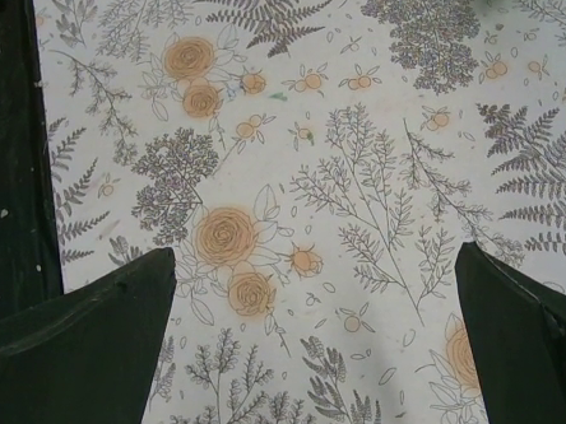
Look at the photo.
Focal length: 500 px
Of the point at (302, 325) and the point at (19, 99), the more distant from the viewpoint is the point at (19, 99).
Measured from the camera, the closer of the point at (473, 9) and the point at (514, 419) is the point at (514, 419).
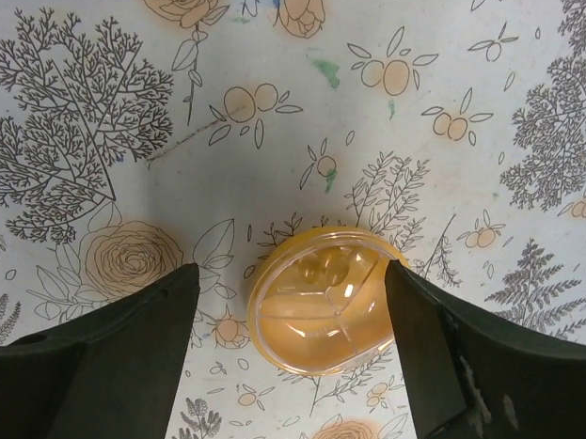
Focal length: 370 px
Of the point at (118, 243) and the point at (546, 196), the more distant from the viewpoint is the point at (546, 196).
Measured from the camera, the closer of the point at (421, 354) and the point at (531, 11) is the point at (421, 354).
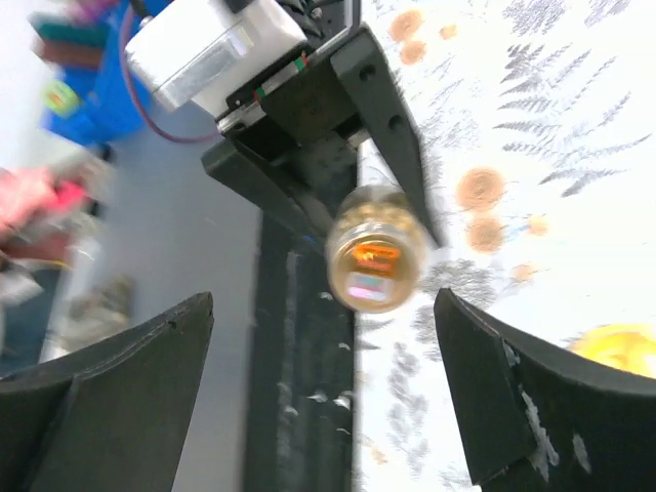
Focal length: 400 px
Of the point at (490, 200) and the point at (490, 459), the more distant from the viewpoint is the point at (490, 200).
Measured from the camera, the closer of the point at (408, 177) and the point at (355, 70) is the point at (355, 70).
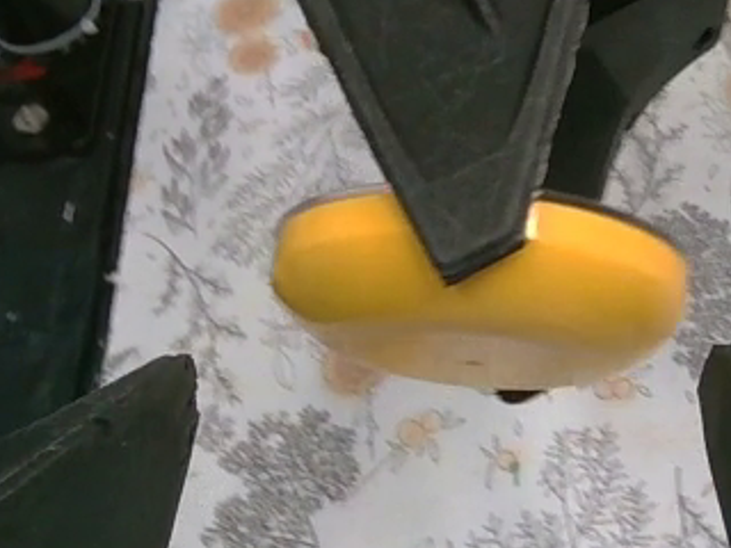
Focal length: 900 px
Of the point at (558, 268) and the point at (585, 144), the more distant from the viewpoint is the point at (585, 144).
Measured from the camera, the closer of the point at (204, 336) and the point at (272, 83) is the point at (204, 336).
